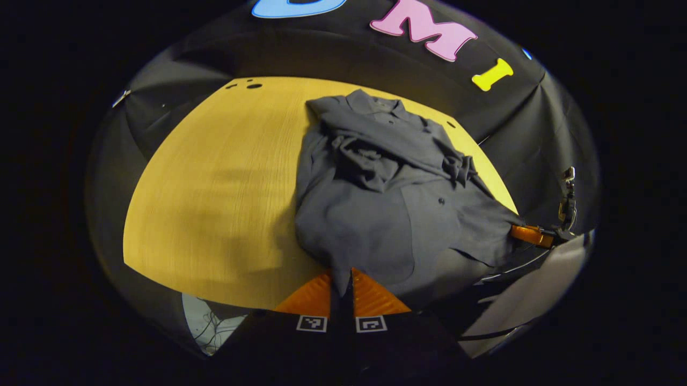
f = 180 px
Query: For the log: distance between the dark grey button-up shirt near (x=386, y=198) and the surface at (x=276, y=145)?
(1) 0.214 m (2) 0.138 m
Result: 1
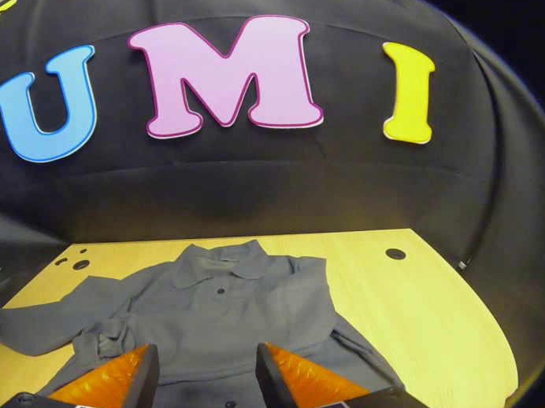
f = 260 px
Query: For the log: distance between the surface at (x=322, y=233) and the grey collared shirt near (x=217, y=321)?
(1) 0.744 m (2) 1.332 m (3) 0.416 m
Result: 3
